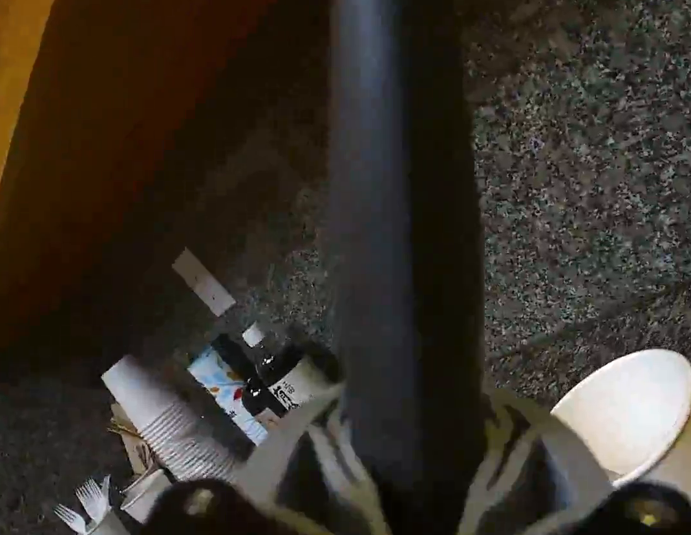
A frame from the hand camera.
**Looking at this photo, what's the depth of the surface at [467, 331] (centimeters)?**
8.6 centimeters

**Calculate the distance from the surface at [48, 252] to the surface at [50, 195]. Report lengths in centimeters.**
20.7 centimeters

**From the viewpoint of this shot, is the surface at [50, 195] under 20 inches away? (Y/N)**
N

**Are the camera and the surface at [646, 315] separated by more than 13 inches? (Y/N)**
Y

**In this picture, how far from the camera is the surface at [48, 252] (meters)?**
0.834 meters

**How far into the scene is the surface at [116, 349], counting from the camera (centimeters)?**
131.5 centimeters

